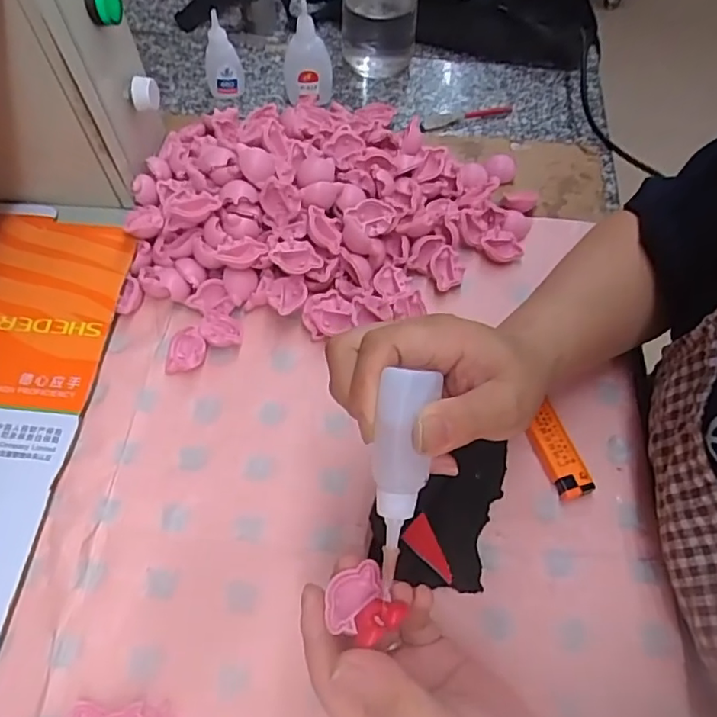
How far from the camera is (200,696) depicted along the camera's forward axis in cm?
30.7

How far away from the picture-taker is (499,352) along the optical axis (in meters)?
0.257

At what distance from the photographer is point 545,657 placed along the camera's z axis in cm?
32.4

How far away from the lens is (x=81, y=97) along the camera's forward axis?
0.381 meters

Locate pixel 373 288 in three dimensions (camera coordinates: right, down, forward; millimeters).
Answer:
(11, -51, 424)

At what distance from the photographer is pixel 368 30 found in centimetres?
56.4

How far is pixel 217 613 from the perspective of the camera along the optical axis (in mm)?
330

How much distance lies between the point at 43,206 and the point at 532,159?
1.347 feet

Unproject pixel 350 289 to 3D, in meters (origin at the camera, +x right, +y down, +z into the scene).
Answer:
(-0.006, -0.051, 0.425)

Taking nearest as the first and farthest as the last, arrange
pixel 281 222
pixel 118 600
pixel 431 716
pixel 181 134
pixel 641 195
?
pixel 431 716, pixel 118 600, pixel 641 195, pixel 281 222, pixel 181 134

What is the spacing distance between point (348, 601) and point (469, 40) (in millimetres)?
551

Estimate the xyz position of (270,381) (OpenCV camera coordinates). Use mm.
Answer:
(-62, 16, 404)

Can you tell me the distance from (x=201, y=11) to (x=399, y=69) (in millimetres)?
224

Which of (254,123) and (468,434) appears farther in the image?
(254,123)

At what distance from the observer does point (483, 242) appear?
0.445 metres

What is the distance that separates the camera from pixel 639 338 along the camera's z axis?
1.250 ft

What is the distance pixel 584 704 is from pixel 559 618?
4.3cm

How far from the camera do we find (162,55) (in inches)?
23.35

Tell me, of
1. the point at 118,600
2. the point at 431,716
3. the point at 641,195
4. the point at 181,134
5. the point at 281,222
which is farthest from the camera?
the point at 181,134

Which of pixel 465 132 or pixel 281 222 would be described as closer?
pixel 281 222

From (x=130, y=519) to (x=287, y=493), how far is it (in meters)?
0.097

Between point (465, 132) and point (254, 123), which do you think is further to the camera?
point (465, 132)

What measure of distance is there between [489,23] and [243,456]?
0.500 metres
